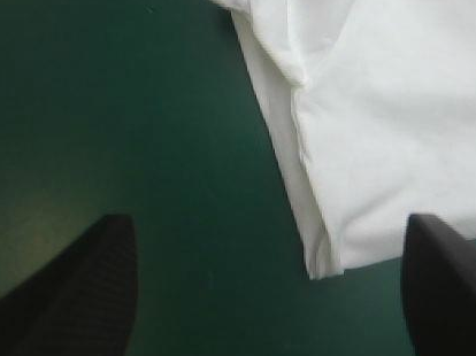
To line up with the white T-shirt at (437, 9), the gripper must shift right.
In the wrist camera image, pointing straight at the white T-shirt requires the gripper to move up.
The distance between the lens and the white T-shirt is 0.289 metres.
